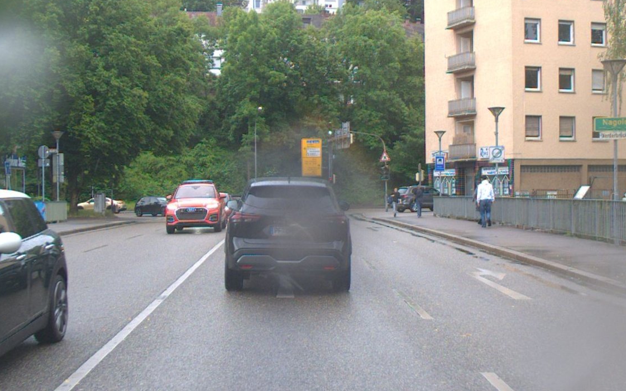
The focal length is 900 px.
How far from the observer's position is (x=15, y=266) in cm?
730

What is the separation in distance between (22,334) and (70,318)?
1.80 meters

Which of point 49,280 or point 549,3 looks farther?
point 549,3

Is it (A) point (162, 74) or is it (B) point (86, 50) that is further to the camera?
(A) point (162, 74)

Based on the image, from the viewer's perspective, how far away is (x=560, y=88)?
56.5 metres

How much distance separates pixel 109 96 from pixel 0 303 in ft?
155

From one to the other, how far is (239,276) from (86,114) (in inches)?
1671

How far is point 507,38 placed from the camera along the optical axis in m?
55.4

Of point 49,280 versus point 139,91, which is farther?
point 139,91

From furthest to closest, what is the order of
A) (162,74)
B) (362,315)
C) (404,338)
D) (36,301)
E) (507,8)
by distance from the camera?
(162,74) > (507,8) > (362,315) > (404,338) > (36,301)

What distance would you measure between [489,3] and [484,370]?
2067 inches

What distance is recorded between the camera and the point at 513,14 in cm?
5513

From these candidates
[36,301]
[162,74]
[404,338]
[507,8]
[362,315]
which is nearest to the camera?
[36,301]

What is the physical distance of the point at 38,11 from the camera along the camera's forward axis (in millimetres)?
52680

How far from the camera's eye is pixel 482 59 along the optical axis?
2288 inches

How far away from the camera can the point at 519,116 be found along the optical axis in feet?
181

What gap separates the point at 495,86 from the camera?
5688 cm

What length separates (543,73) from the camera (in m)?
55.8

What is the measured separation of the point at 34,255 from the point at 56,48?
45367 mm

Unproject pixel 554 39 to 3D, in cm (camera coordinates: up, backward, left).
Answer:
(926, -5615, -1509)

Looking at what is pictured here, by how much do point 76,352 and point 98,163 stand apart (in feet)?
167

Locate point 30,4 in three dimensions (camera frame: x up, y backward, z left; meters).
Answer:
(10.57, -52.19, 16.44)

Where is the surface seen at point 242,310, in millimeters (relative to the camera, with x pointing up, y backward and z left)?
(-1315, -10820, 841)
